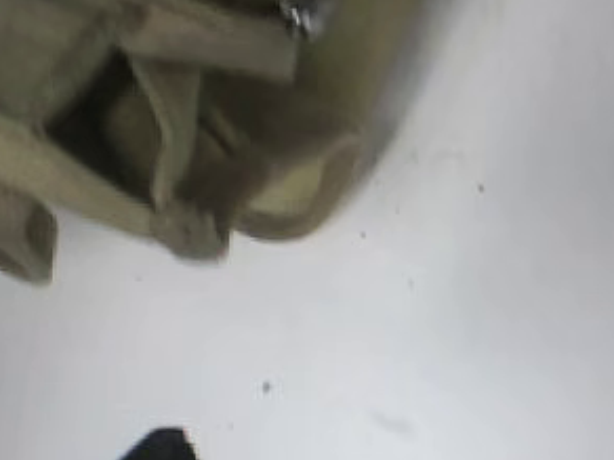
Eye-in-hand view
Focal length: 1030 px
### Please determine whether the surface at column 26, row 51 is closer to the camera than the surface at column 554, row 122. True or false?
True

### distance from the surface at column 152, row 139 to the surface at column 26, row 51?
~1.0 in

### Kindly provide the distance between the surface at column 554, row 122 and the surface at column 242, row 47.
~6.6 in

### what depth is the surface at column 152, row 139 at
~7.9 in

